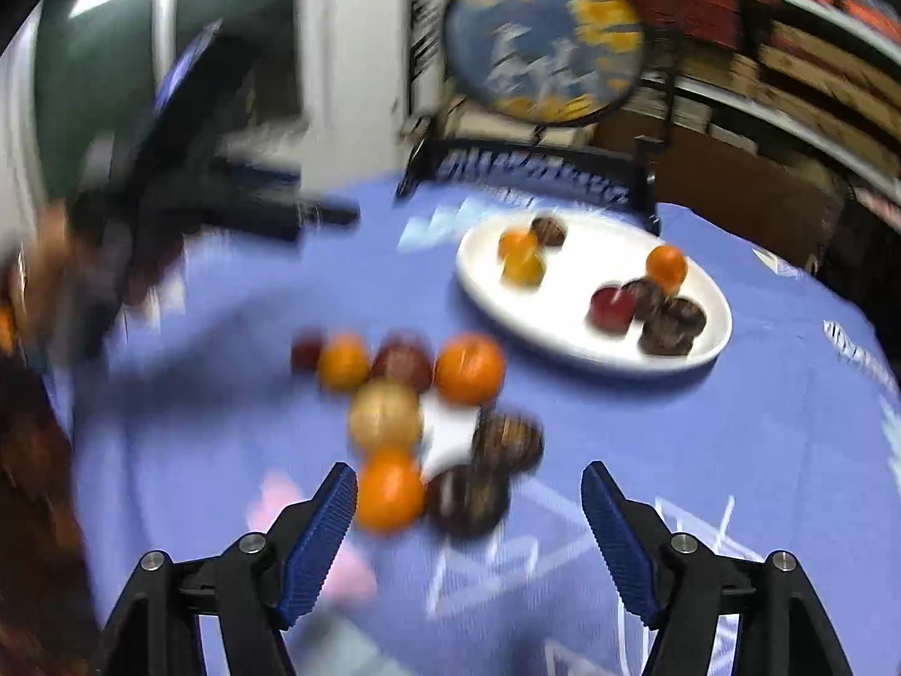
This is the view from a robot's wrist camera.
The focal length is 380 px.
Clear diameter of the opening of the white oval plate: 237 millimeters
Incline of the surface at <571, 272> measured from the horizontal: 1°
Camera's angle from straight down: 50°
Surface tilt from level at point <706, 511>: 0°
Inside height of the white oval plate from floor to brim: 30 millimeters
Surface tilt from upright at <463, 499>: 70°
